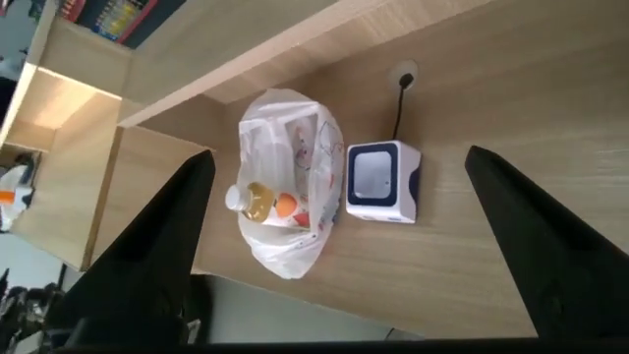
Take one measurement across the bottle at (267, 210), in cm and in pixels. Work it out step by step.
Actual size ≈ 5.6 cm
Opposite edges: (263, 223), (274, 191)
Apparent size = √((274 - 263)² + (223 - 191)²) = 34 px
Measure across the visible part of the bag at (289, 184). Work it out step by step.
Actual size ≈ 34.8 cm
Opposite edges: (286, 278), (293, 91)
Apparent size = √((293 - 286)² + (278 - 91)²) = 187 px
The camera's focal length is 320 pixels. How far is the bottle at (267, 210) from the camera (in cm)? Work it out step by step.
Depth = focal length · actual size / apparent size = 320 · 5.6 / 34 = 52.7 cm
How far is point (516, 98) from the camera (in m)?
0.413
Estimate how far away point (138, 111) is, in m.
0.623
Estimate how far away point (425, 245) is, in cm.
43.7
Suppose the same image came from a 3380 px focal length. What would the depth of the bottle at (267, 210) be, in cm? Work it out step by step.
Depth = focal length · actual size / apparent size = 3380 · 5.6 / 34 = 556.7 cm
